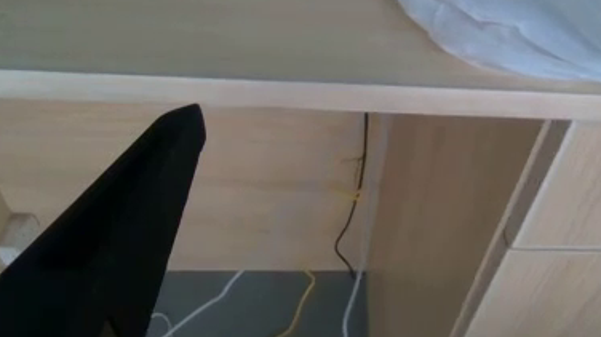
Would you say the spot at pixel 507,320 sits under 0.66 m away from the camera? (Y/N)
Y
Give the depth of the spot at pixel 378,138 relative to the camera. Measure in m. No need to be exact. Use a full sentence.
The spot at pixel 378,138 sits 0.98 m from the camera.
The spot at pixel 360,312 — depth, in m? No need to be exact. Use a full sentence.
The z-distance from the camera to the spot at pixel 360,312 is 1.22 m.
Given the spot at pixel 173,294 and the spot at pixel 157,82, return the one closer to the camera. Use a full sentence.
Between the spot at pixel 173,294 and the spot at pixel 157,82, the lens is nearest to the spot at pixel 157,82.
